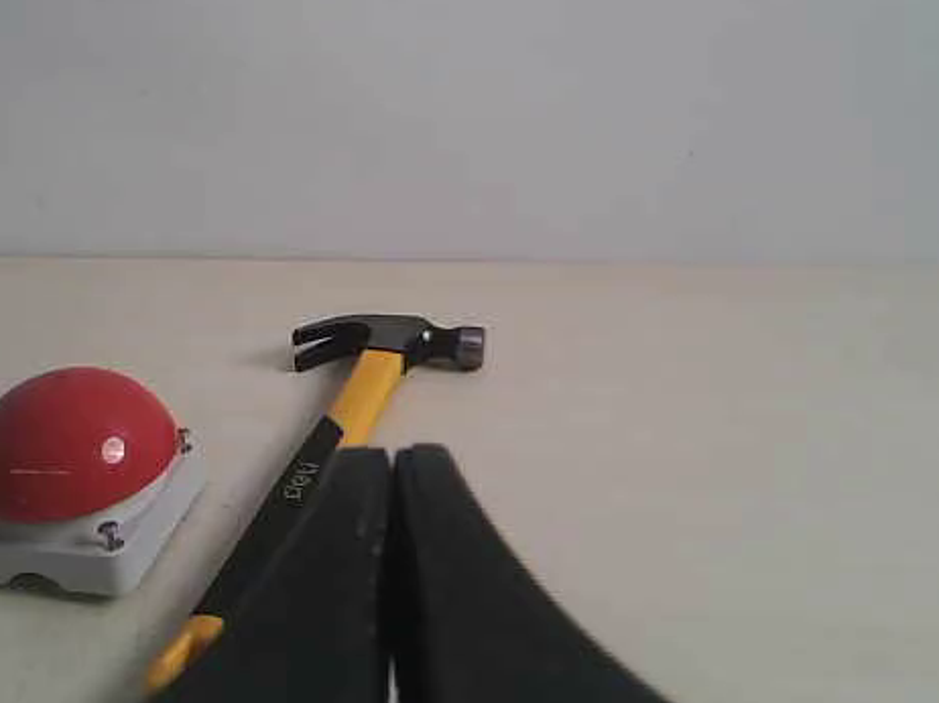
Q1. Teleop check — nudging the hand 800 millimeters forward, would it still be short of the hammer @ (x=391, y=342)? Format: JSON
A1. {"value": false}

